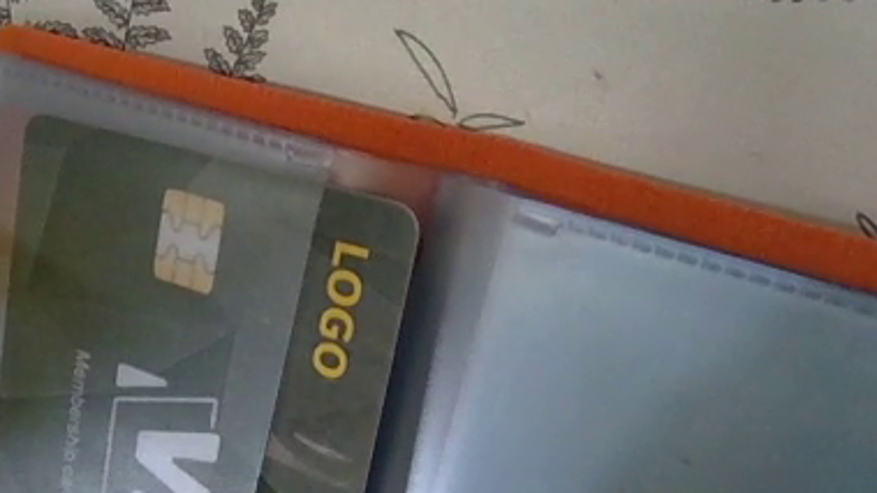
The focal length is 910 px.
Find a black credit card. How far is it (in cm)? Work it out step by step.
Pixel: (359, 265)
Edges: (282, 394), (381, 416)
Apparent size = √((381 − 282)² + (416 − 394)²) = 101 px
Real size ≈ 1.2 cm
Distance = focal length × real size / apparent size = 910 × 1.2 / 101 = 10.8 cm
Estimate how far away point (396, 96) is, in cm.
10.6
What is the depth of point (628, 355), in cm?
9.0
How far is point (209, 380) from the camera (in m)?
0.109
